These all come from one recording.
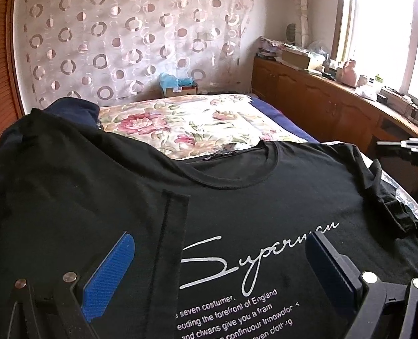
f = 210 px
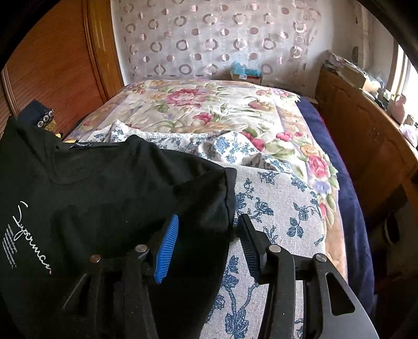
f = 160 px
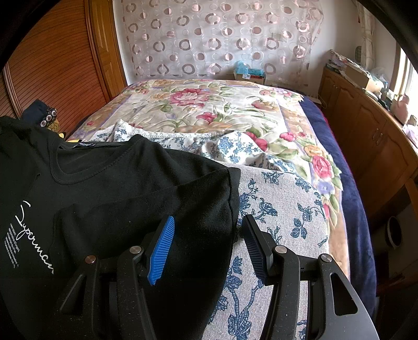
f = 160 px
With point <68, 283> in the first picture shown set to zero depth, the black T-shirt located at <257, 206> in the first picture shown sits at 17 cm.
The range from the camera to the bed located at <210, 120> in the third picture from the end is 106 cm.
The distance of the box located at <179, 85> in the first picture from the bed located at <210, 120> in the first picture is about 88 cm.
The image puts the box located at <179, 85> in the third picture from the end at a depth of 173 cm.
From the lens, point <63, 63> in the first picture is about 127 cm away.
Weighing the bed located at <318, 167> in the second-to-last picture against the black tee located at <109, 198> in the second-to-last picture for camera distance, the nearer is the black tee.
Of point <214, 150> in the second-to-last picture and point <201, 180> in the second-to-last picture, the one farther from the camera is point <214, 150> in the second-to-last picture.
